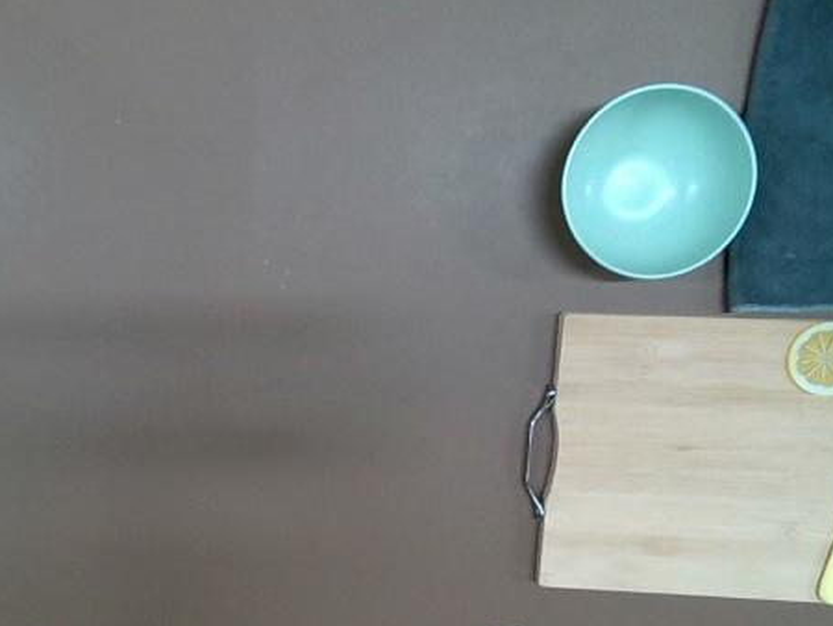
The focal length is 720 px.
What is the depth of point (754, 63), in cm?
52.8
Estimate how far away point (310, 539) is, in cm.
63.7
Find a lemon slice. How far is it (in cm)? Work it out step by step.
Pixel: (830, 350)
Endpoints: (827, 323), (827, 395)
Span in pixels = 395 - 323 = 72 px
Real span ≈ 5.7 cm
Distance from the camera = focal length × real span / span in pixels = 720 × 5.7 / 72 = 57.0 cm
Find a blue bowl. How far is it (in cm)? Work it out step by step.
Pixel: (661, 169)
Endpoints: (594, 116), (725, 247)
Span in pixels = √((725 - 594)² + (247 - 116)²) = 185 px
Real span ≈ 13.3 cm
Distance from the camera = focal length × real span / span in pixels = 720 × 13.3 / 185 = 51.8 cm
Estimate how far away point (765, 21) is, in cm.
51.9
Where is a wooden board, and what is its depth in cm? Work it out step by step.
Pixel: (702, 478)
Endpoints: (725, 595), (741, 319)
Span in pixels = √((741 - 725)² + (595 - 319)²) = 276 px
Real span ≈ 23.5 cm
Distance from the camera = focal length × real span / span in pixels = 720 × 23.5 / 276 = 61.3 cm
